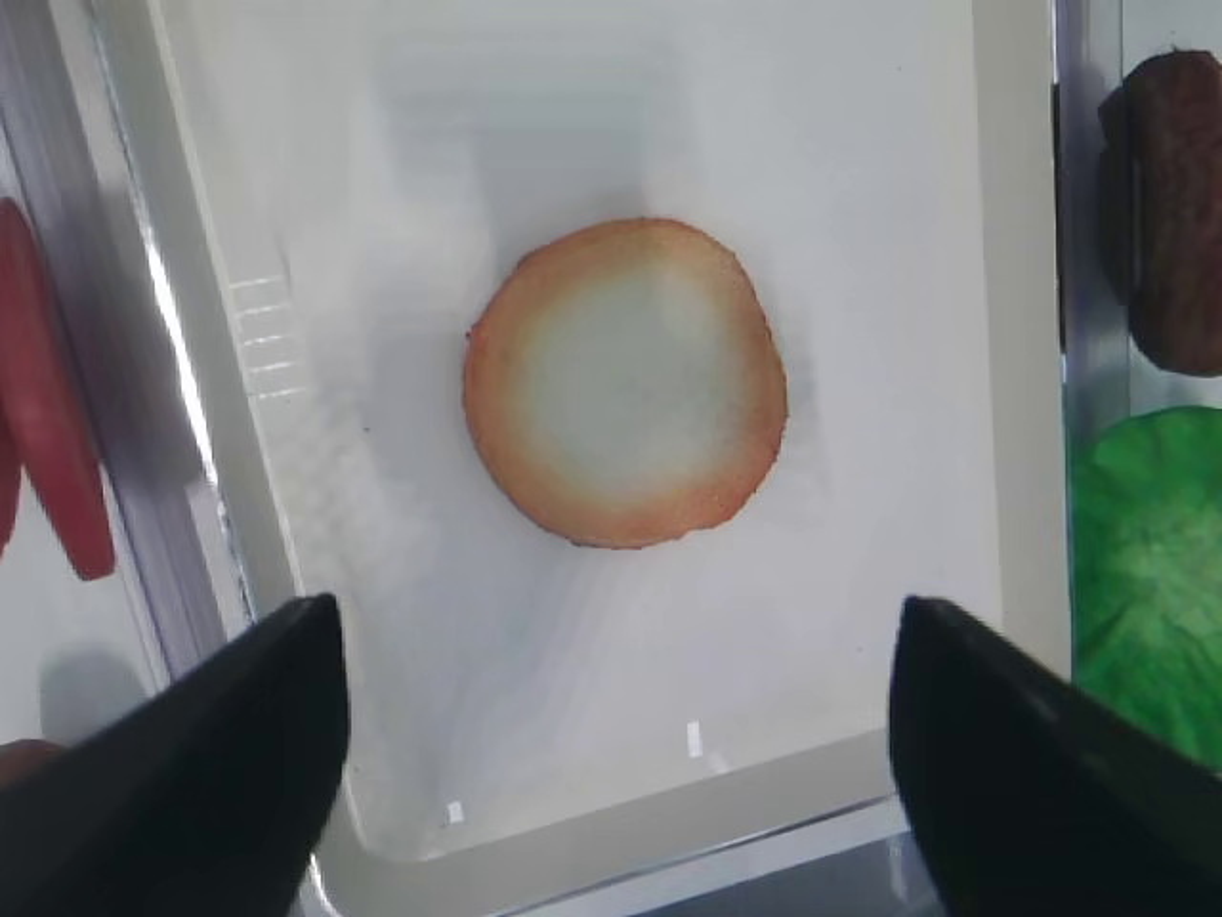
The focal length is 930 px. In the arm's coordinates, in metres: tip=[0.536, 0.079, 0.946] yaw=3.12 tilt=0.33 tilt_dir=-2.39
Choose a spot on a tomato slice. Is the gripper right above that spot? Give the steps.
Tomato slice: at (41, 405)
Going straight down, the gripper lands at: (486, 444)
Gap right in the picture ≈ -0.091 m
Gap up in the picture ≈ 0.022 m
Picture right, in the arm's axes = (cos(yaw), sin(yaw)) = (cos(3.12), sin(3.12)) = (-1.000, 0.022)
Picture up, in the arm's axes = (-sin(yaw), cos(yaw)) = (-0.022, -1.000)
Move = gap right × picture right + gap up × picture up = -0.091 × (-1.000, 0.022) + 0.022 × (-0.022, -1.000) = (0.091, -0.024) m
New position = tip + move = (0.536, 0.079) + (0.091, -0.024) = (0.627, 0.055) m
Length of the move = √(0.091² + (-0.024)²) = 0.094 m
Lined up (within 0.02 m)? 0.094 ≥ 0.02, so no
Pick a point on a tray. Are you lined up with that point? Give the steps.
Tray: at (579, 717)
Going straight down, the gripper lands at: (486, 444)
Gap right in the picture ≈ 0.030 m
Gap up in the picture ≈ -0.093 m
Picture right, in the arm's axes = (cos(yaw), sin(yaw)) = (cos(3.12), sin(3.12)) = (-1.000, 0.022)
Picture up, in the arm's axes = (-sin(yaw), cos(yaw)) = (-0.022, -1.000)
Move = gap right × picture right + gap up × picture up = 0.030 × (-1.000, 0.022) + (-0.093) × (-0.022, -1.000) = (-0.028, 0.094) m
New position = tip + move = (0.536, 0.079) + (-0.028, 0.094) = (0.508, 0.173) m
Length of the move = √((-0.028)² + 0.094²) = 0.098 m
Lined up (within 0.02 m)? 0.098 ≥ 0.02, so no
